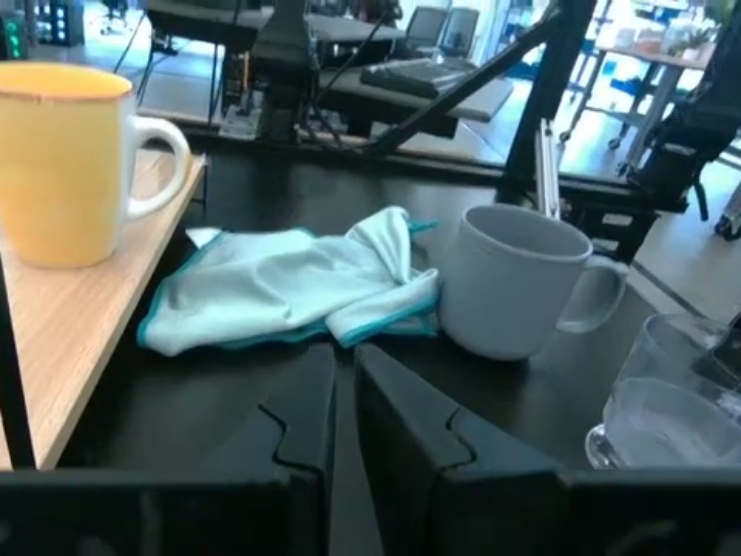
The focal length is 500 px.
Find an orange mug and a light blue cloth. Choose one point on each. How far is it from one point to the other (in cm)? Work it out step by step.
Orange mug: pixel (65, 132), depth ~ 25.3 cm
Light blue cloth: pixel (281, 286), depth ~ 36.1 cm
Difference in the image plane ~ 13.2 cm
Depth difference = 36.1 - 25.3 = 10.8 cm
Straight-line distance = sqrt(difference in the image plane**2 + depth difference**2) = sqrt(13.2**2 + 10.8**2) = 17.1 cm
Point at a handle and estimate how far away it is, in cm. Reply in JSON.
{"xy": [150, 128], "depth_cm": 30.9}
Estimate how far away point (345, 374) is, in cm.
32.4
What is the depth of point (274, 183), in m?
0.62
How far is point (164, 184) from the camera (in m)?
0.46
